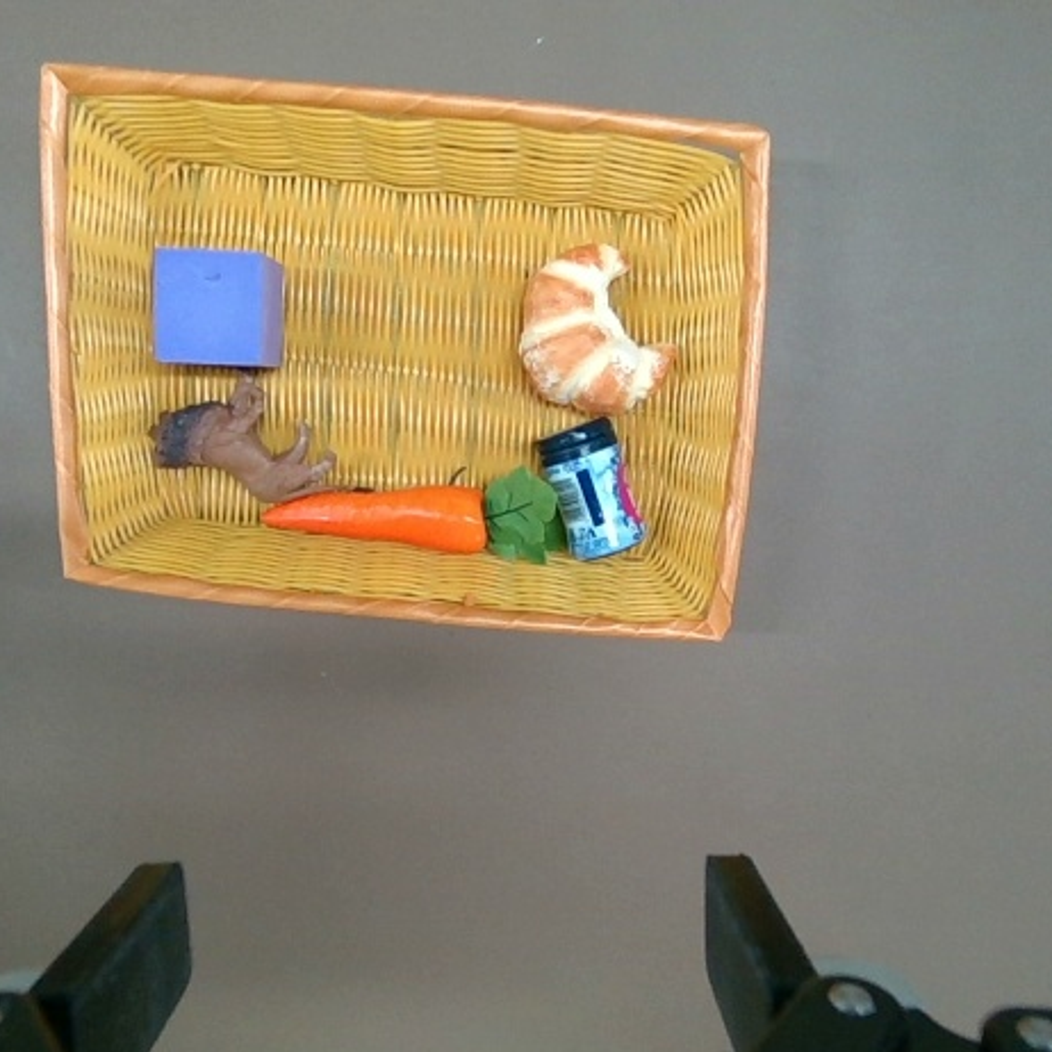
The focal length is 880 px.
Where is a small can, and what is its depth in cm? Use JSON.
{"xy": [581, 456], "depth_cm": 51.8}
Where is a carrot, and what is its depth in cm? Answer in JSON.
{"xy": [440, 518], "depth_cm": 53.4}
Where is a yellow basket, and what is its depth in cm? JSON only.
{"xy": [408, 210], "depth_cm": 53.5}
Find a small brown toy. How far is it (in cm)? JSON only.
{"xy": [208, 433], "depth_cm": 53.1}
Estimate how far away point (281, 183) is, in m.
0.529
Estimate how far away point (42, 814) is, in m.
0.603
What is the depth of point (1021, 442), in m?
0.558
